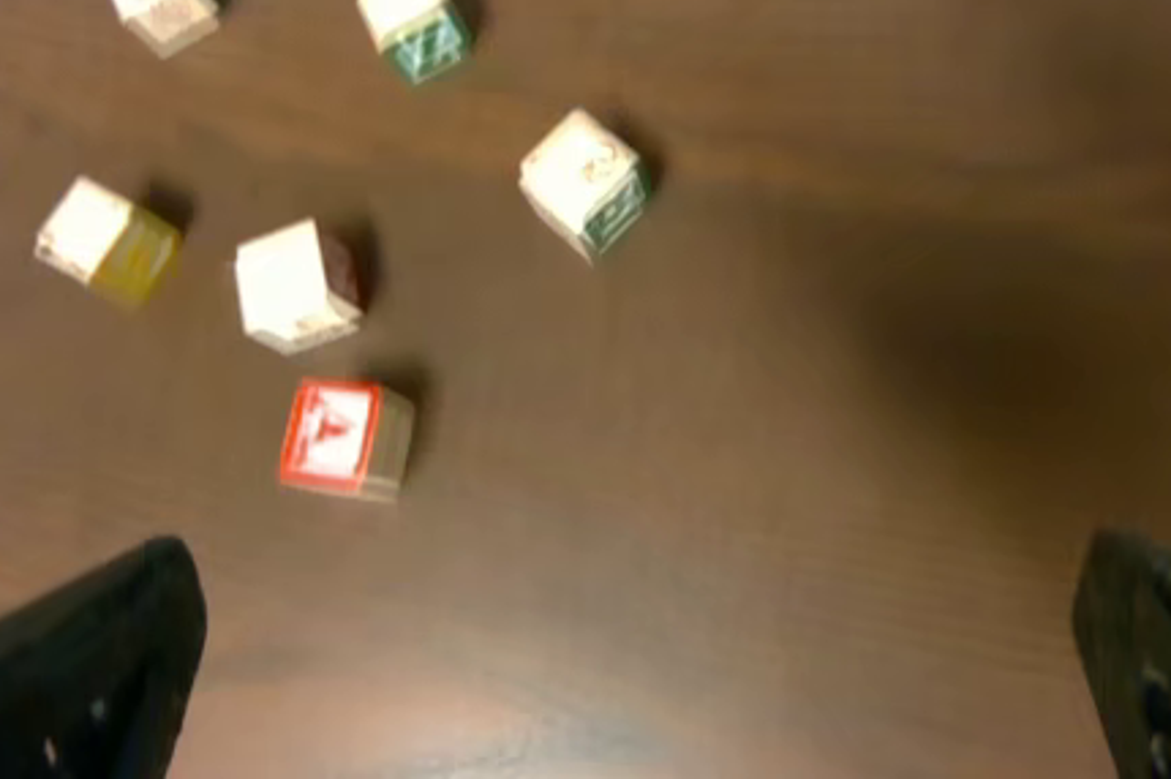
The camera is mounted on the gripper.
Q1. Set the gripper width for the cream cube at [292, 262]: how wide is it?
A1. around 40 millimeters

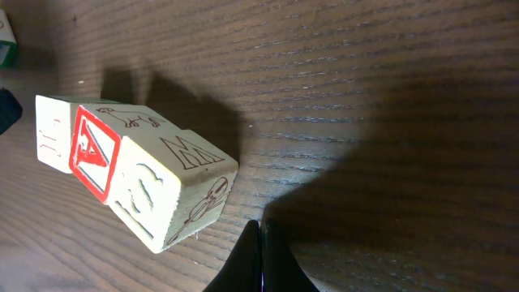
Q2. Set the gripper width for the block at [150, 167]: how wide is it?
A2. around 40 millimeters

